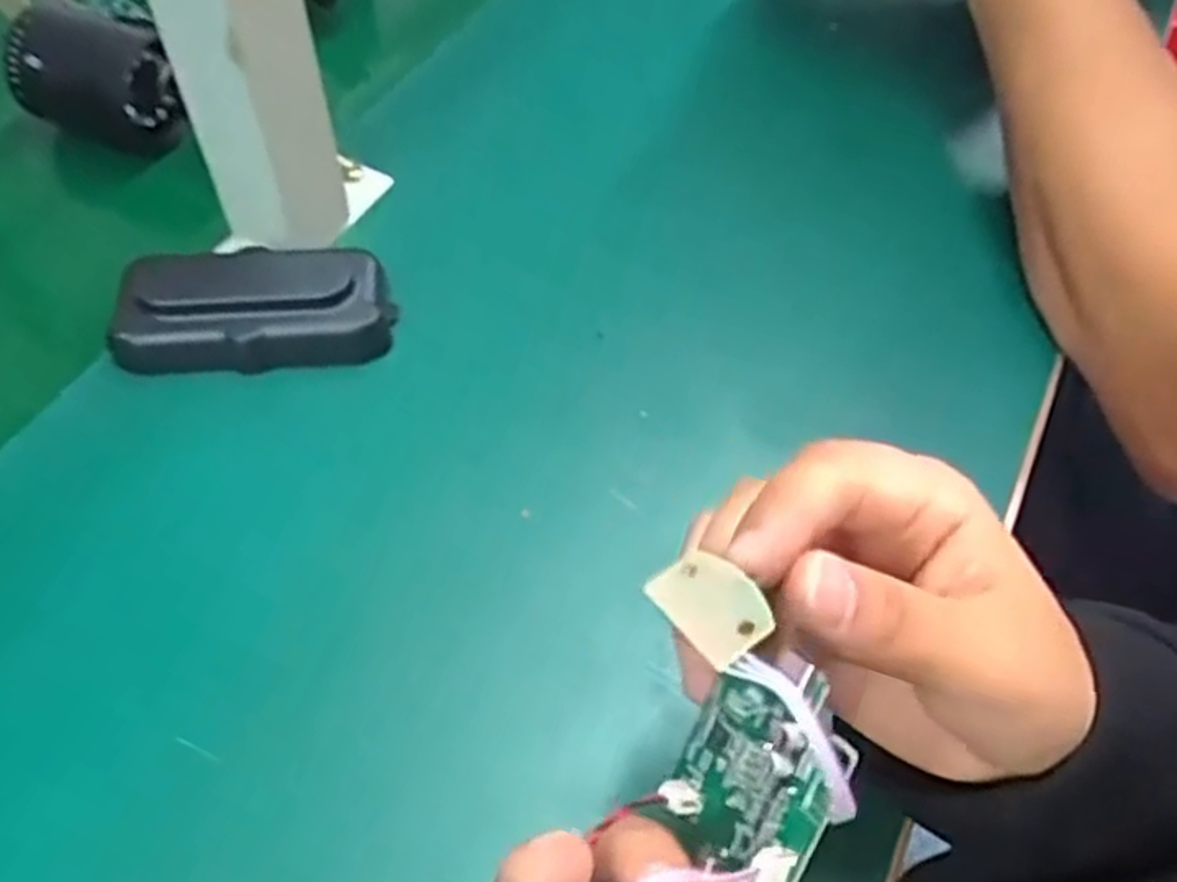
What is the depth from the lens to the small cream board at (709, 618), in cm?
17.6
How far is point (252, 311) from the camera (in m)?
0.38
